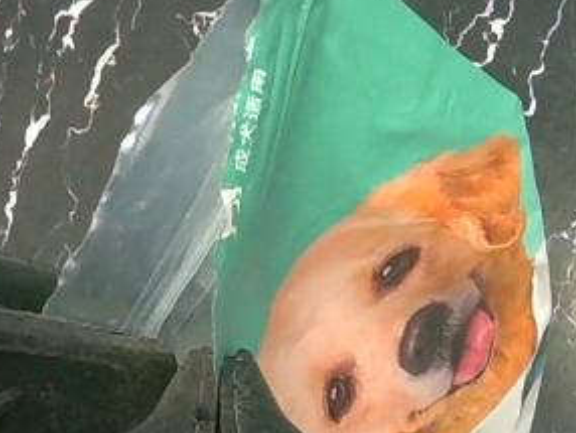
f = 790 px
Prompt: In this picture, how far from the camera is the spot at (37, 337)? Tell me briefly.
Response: Its depth is about 11.3 centimeters.

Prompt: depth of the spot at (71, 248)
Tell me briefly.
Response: Depth: 55.5 centimeters.

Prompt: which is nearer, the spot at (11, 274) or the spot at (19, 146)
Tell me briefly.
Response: The spot at (11, 274) is nearer the lens.

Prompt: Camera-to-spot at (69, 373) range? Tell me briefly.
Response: Depth: 12.0 centimeters.

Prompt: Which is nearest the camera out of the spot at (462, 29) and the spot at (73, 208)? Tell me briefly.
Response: The spot at (462, 29) is nearer.

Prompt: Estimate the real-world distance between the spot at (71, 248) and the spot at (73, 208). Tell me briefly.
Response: About 2.9 centimeters.

